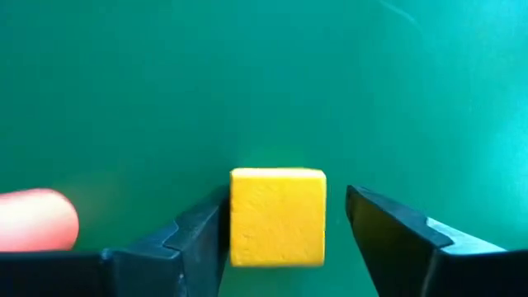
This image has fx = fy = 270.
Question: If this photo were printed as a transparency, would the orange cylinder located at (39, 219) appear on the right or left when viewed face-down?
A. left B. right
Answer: B

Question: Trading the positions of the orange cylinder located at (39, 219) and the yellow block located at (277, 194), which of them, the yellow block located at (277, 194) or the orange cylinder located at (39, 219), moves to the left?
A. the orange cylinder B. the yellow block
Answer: B

